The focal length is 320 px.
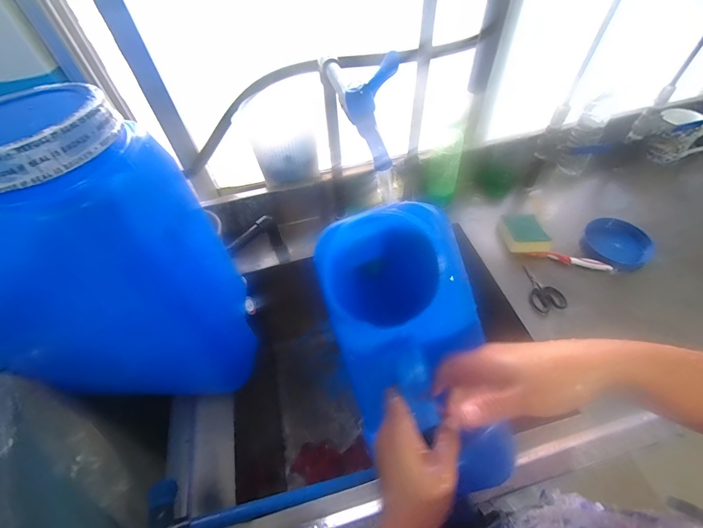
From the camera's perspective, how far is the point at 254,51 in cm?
63.5

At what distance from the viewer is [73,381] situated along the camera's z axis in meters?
0.45

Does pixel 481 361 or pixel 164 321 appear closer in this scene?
pixel 481 361

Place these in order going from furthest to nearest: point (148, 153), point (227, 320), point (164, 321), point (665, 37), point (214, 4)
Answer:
point (665, 37)
point (214, 4)
point (227, 320)
point (164, 321)
point (148, 153)

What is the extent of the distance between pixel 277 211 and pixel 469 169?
475 mm

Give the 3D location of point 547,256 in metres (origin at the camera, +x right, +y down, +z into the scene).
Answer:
(0.391, -0.015, 0.642)

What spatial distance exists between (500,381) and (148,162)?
36.0cm

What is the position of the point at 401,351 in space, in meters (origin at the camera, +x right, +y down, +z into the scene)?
(0.049, 0.086, 0.316)

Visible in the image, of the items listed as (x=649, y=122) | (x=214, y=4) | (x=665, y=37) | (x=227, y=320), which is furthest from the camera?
(x=665, y=37)

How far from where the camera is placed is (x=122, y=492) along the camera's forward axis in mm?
494

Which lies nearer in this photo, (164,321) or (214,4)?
(164,321)

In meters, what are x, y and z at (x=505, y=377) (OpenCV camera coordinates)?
(0.123, 0.090, 0.257)

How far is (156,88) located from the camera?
1.999ft

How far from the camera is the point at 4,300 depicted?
0.31 metres

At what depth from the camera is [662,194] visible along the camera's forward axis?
0.86m

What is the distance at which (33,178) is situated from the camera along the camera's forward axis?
223 millimetres

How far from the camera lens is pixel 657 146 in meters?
0.78

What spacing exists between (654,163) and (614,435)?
0.73 m

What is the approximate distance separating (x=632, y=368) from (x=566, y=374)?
0.160ft

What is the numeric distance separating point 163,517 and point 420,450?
1.069ft

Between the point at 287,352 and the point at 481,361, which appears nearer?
the point at 481,361

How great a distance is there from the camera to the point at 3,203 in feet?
0.76

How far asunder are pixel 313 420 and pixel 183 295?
1.953 feet
